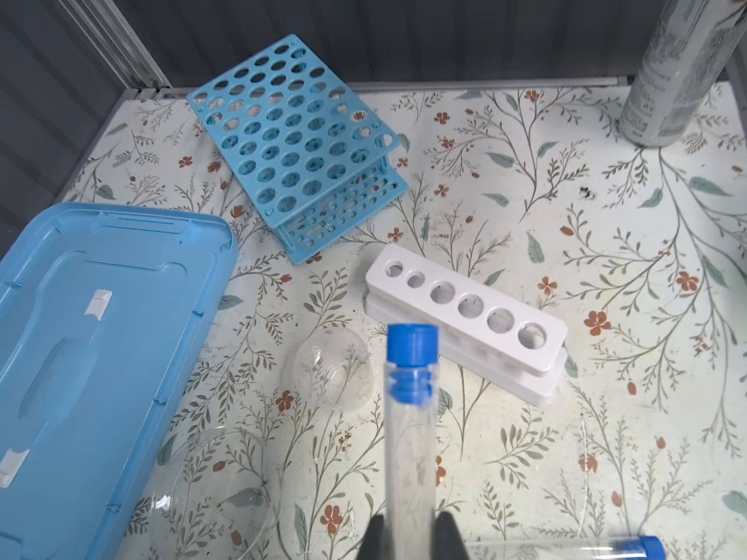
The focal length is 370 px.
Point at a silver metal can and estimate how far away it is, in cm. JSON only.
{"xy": [679, 72], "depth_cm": 28.0}
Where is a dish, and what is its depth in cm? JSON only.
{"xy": [217, 503], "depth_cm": 26.8}
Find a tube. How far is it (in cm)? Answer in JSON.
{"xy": [409, 446], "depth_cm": 8.6}
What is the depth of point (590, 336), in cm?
28.0
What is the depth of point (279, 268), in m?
0.34
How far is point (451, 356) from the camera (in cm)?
28.3
